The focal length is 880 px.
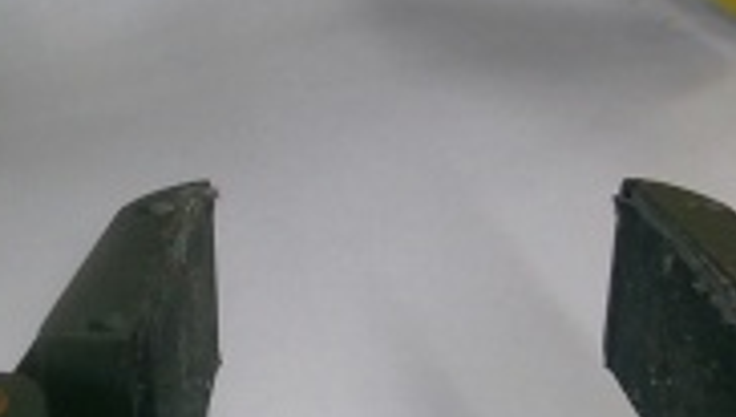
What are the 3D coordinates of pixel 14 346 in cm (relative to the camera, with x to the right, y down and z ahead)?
(-8.3, 3.2, 20.5)

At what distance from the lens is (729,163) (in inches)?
7.54

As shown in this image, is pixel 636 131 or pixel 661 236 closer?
pixel 661 236

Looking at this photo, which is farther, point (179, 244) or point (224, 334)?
point (224, 334)

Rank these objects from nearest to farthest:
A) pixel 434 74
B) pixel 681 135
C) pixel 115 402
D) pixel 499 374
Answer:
pixel 115 402 → pixel 499 374 → pixel 681 135 → pixel 434 74

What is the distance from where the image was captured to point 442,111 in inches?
8.67

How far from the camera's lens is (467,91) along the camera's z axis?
8.78 inches

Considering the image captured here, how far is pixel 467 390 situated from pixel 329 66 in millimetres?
105

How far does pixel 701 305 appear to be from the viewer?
0.270 feet

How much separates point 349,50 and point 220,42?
4.1 centimetres

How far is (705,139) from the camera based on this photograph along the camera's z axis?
0.20 metres

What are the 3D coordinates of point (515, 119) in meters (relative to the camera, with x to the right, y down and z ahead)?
(0.035, -0.021, 0.213)

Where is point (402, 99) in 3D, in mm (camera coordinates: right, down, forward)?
(9, -28, 226)

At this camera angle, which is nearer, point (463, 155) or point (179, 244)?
point (179, 244)

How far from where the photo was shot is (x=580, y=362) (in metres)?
0.17

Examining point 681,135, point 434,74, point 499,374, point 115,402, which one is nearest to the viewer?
point 115,402

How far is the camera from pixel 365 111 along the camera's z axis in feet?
0.74

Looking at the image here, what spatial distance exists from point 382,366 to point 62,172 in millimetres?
112

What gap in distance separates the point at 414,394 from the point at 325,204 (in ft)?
0.18

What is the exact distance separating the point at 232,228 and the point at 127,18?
0.10 metres

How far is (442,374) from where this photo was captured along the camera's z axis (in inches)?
6.91

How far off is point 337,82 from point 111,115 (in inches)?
2.62

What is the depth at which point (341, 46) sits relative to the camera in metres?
0.24
